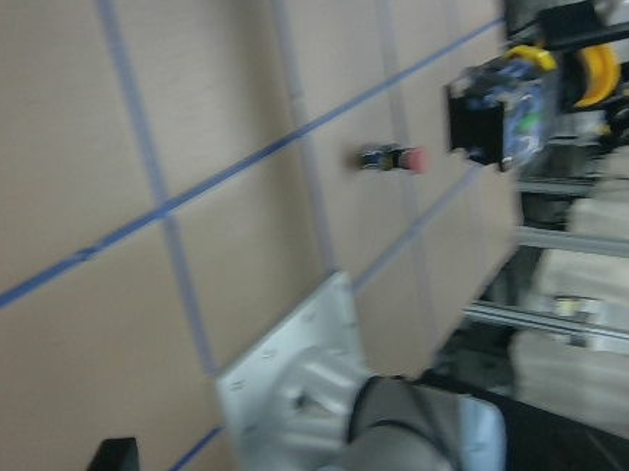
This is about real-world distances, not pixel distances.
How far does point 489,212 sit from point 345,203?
0.509m

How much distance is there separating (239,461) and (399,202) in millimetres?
432

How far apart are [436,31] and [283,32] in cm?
38.0

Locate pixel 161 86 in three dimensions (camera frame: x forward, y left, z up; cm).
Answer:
(59.3, 13.6, 13.3)

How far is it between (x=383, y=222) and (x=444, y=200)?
0.652 feet

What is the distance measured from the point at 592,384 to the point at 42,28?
1.528m

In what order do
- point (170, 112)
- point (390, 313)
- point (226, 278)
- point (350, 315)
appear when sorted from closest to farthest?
1. point (170, 112)
2. point (226, 278)
3. point (350, 315)
4. point (390, 313)

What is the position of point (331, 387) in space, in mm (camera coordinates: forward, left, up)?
(750, -18, -166)

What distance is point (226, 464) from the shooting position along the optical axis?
728 mm

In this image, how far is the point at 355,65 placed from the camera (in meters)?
0.846

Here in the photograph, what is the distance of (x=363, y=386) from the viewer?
2.338 feet

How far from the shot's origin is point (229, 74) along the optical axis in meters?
0.663

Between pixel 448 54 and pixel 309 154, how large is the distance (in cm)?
39.9

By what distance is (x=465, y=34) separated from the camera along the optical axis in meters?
1.104

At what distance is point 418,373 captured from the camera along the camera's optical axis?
1097 millimetres

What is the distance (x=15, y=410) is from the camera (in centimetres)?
51.3

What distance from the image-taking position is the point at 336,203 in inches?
33.33

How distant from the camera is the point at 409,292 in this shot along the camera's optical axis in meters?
1.042

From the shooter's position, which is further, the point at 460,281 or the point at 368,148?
the point at 460,281

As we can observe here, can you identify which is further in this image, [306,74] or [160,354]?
[306,74]

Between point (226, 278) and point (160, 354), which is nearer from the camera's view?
point (160, 354)

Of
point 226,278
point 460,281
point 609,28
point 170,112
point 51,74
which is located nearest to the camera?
point 609,28

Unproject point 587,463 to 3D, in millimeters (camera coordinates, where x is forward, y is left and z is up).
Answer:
(128, -50, -42)
